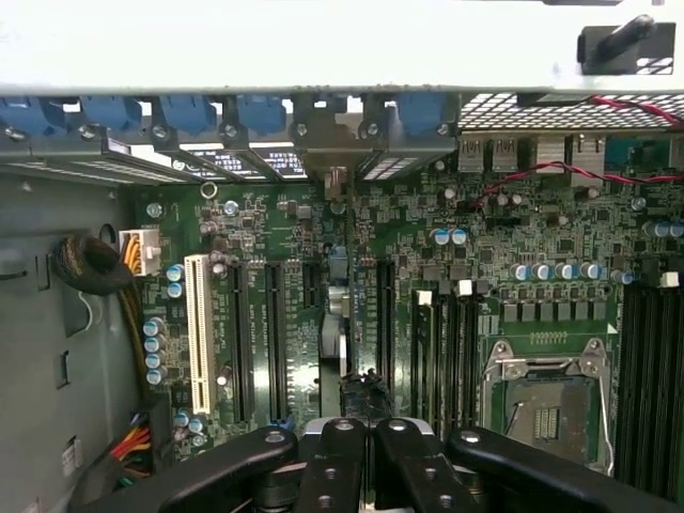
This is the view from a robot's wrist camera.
**i need the depth for the surface at (148, 18)
Tell me briefly.**
77 mm, roughly.

**i need the depth for the surface at (654, 125)
Tell me briefly.**
193 mm, roughly.

**i need the depth for the surface at (508, 86)
Tell me briefly.**
82 mm, roughly.

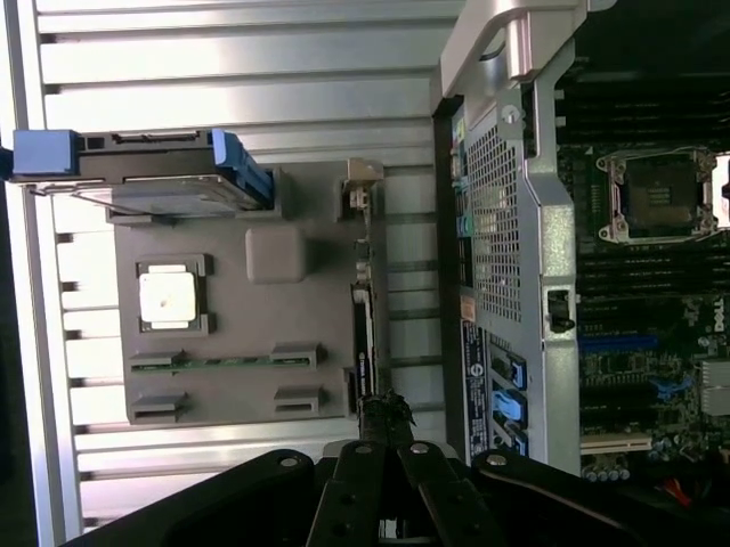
**i need the depth for the surface at (210, 54)
Tell me briefly.**
360 mm, roughly.

**i need the depth for the surface at (313, 223)
Tell me briefly.**
363 mm, roughly.

**i need the depth for the surface at (35, 505)
Tell me briefly.**
375 mm, roughly.

